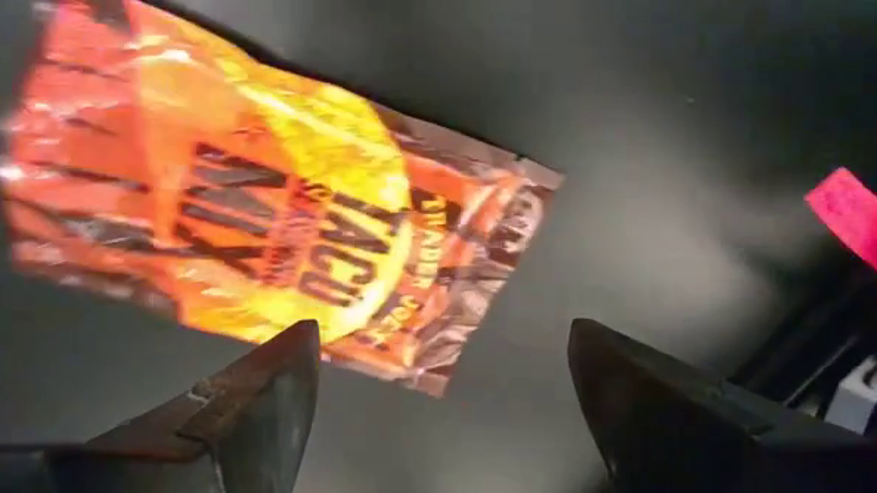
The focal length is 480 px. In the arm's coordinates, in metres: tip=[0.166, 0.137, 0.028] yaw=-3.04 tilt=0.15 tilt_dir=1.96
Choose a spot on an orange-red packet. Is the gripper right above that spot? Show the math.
Orange-red packet: at (236, 222)
Spot straight below the gripper: (441, 263)
Offset right in the picture ≈ -0.058 m
Offset up in the picture ≈ 0.015 m
Picture right, in the arm's axes = (cos(yaw), sin(yaw)) = (cos(-3.04), sin(-3.04)) = (-0.995, -0.101)
Picture up, in the arm's axes = (-sin(yaw), cos(yaw)) = (0.101, -0.995)
Move = offset right × picture right + offset up × picture up = -0.058 × (-0.995, -0.101) + 0.015 × (0.101, -0.995) = (0.059, -0.009) m
New position = tip + move = (0.166, 0.137) + (0.059, -0.009) = (0.225, 0.128) m
Distance to move = √(0.059² + (-0.009)²) = 0.060 m
Lined up (within 0.02 m)? 0.060 ≥ 0.02, so no
